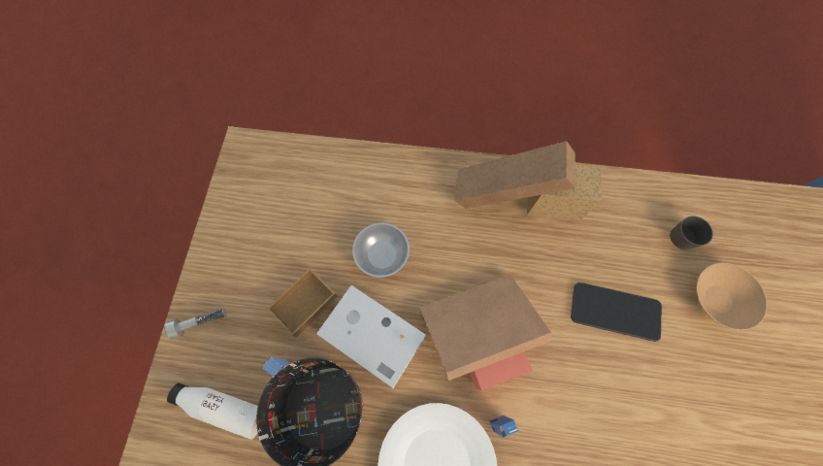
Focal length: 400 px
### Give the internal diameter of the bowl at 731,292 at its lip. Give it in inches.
4.3 inches

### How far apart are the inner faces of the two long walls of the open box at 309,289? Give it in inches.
2.3 inches

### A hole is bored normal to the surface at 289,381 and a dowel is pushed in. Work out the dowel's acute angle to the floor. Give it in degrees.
7°

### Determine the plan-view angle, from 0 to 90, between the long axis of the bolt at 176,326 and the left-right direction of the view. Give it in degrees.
20°

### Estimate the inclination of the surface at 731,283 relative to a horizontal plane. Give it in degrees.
35°

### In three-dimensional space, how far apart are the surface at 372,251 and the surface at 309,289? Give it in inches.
5.0 inches

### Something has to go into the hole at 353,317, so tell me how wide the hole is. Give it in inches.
0.9 inches

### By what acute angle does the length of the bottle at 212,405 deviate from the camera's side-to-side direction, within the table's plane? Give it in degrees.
18°

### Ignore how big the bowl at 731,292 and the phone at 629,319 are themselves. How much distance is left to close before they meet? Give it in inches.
2.1 inches

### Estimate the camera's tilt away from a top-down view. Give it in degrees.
20°

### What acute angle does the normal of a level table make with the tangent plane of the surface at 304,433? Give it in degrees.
90°

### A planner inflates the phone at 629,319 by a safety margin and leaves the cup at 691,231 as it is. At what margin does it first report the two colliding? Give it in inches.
4.4 inches

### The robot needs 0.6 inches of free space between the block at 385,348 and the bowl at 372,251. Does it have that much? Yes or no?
Yes

